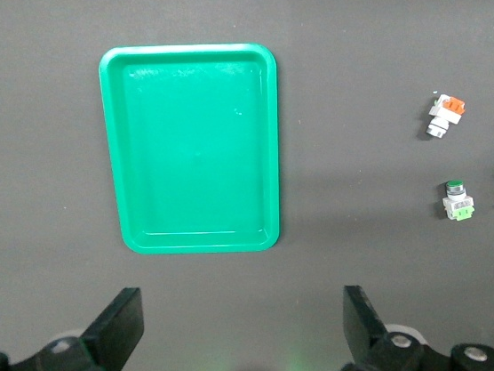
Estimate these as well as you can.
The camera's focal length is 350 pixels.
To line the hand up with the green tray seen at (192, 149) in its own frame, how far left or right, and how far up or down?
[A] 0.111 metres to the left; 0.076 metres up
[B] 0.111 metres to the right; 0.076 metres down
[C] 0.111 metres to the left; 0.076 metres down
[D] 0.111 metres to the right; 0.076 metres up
[A] 0.111 metres to the left; 0.076 metres up
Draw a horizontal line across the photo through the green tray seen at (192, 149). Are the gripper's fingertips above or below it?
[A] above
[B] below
[B] below
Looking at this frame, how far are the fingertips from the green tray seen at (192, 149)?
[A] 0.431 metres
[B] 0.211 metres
[A] 0.431 metres
